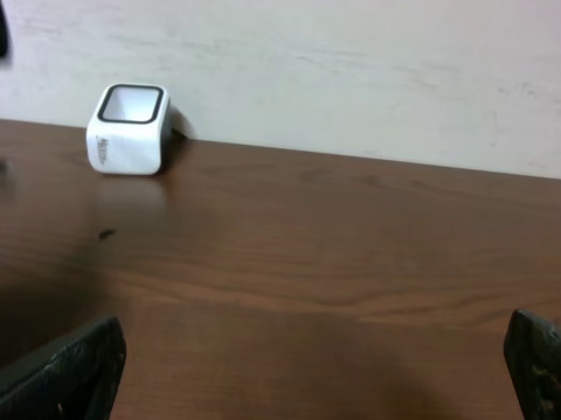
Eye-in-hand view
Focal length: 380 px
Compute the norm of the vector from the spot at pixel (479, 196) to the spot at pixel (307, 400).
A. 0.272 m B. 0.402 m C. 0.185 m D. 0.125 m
B.

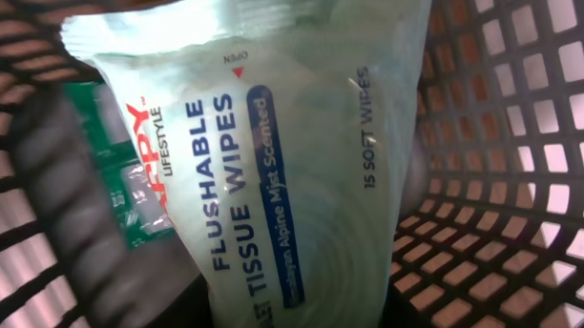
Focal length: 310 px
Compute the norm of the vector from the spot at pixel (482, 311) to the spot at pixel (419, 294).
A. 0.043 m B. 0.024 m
A.

